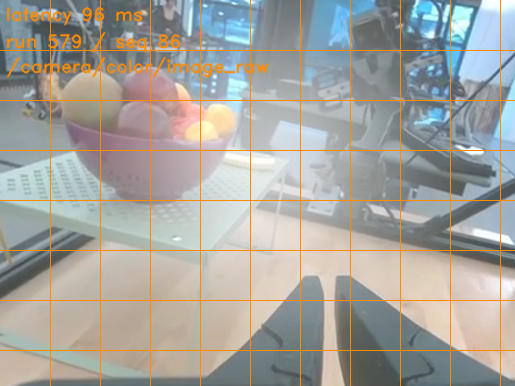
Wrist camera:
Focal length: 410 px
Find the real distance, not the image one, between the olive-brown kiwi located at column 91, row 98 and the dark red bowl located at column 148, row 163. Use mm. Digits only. 71
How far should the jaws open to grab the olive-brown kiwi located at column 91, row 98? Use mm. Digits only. 48
